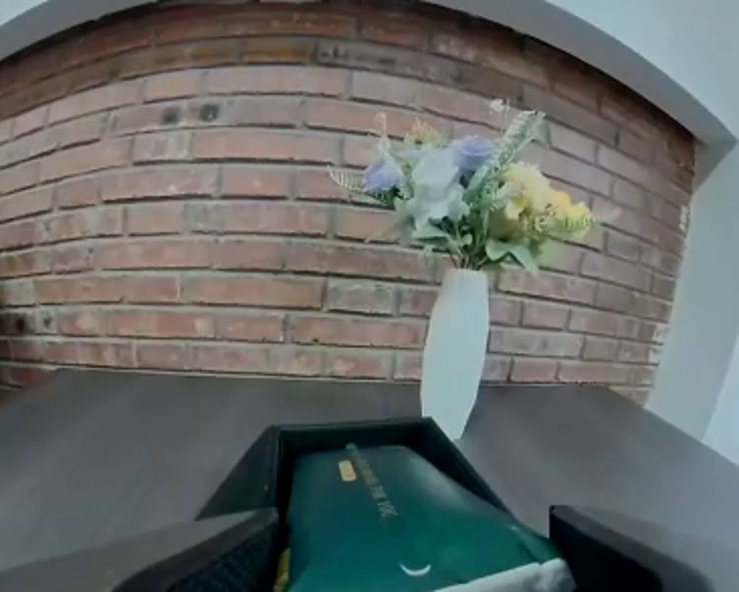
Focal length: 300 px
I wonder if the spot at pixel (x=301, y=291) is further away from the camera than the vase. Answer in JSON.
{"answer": true}
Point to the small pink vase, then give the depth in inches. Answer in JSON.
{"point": null, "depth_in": null}
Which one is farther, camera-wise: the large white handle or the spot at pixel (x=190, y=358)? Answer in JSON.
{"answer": null}
